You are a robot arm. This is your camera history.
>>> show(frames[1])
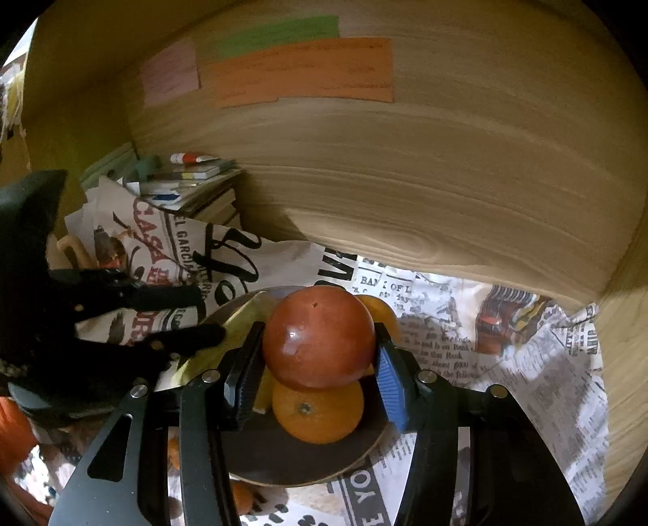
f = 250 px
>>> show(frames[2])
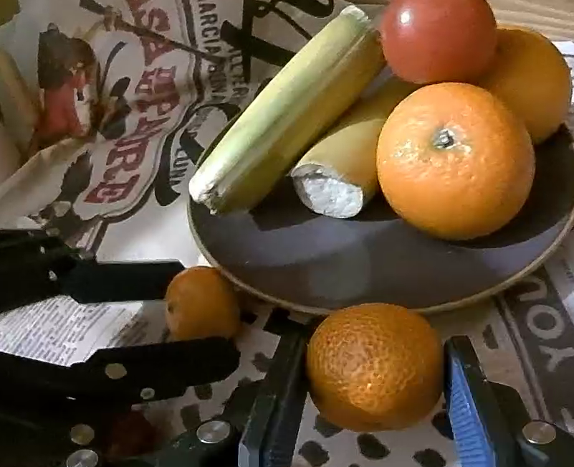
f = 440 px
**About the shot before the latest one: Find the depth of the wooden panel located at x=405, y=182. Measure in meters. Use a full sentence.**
From the lens, the wooden panel located at x=405, y=182 is about 0.225 m away.

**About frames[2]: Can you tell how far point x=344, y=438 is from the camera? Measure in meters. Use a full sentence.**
The distance from the camera to point x=344, y=438 is 0.139 m.

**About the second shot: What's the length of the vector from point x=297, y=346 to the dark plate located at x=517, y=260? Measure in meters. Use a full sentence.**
Point x=297, y=346 and the dark plate located at x=517, y=260 are 0.093 m apart.

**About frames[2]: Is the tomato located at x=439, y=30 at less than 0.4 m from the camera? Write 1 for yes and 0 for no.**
1

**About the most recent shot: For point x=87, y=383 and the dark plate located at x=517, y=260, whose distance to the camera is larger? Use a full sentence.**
Between point x=87, y=383 and the dark plate located at x=517, y=260, the one lying at greater depth is the dark plate located at x=517, y=260.

